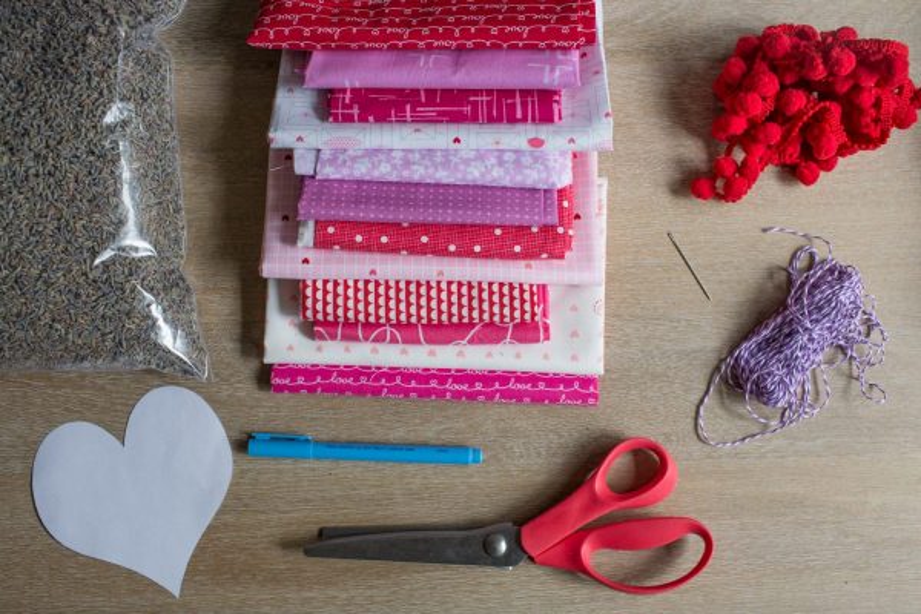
Question: In this picture, how far from the camera is the pen cap? (in millimetres) A rough figure will do.
Answer: 856 mm.

Question: Am I right that the white paper heart template is wider than 50 mm? (yes/no)
Answer: Yes.

Question: How big is the scissors along its longest side? (in millimetres) A rough figure will do.
Answer: 225 mm.

Question: Determine whether the sewing needle or the blue marker pen is larger by longest dimension.
Answer: The blue marker pen.

Question: how long is the pen cap
(in millimetres) A rough figure will do.
Answer: 37 mm.

Question: dist the pen cap @ (x=280, y=445) to the blue marker pen @ (x=358, y=452)? (in millimetres) A rough figure will do.
Answer: 45 mm.

Question: Ignore everything else; how wide is the purple and white striped twine? (in millimetres) A rough figure will do.
Answer: 81 mm.

Question: Tell me the width of the pen cap in the real world. (in millimetres) A rough figure will do.
Answer: 14 mm.

